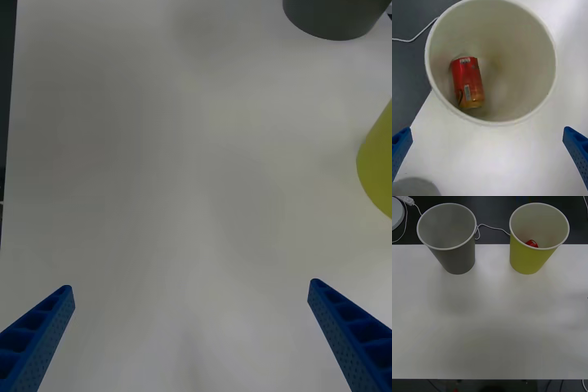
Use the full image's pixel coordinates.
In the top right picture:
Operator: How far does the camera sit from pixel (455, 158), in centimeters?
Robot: 49.6 centimeters
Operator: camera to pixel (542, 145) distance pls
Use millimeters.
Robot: 546 millimeters
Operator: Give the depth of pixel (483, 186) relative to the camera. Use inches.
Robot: 19.6 inches
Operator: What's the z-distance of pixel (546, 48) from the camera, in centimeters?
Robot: 34.9 centimeters
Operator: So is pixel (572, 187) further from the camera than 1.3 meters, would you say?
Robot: No
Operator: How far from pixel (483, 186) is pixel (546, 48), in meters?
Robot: 0.348 meters
